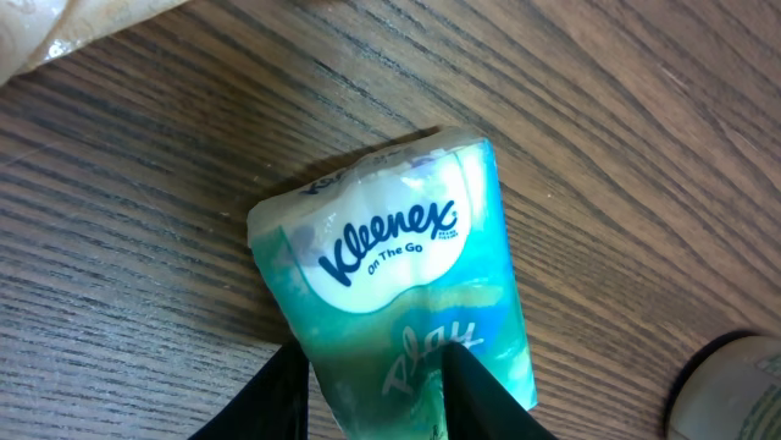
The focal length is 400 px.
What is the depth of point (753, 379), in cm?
14.2
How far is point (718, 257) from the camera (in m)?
0.145
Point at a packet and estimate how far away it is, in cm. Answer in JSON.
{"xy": [378, 243], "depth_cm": 8.1}
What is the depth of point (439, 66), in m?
0.096
